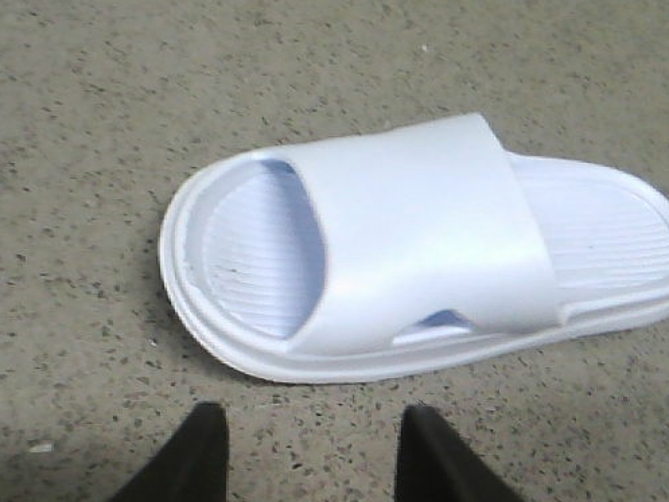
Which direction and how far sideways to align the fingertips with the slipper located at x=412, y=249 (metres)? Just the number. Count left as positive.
-0.033
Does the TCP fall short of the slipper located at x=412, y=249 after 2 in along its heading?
Yes
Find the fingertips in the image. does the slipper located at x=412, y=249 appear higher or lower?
Higher
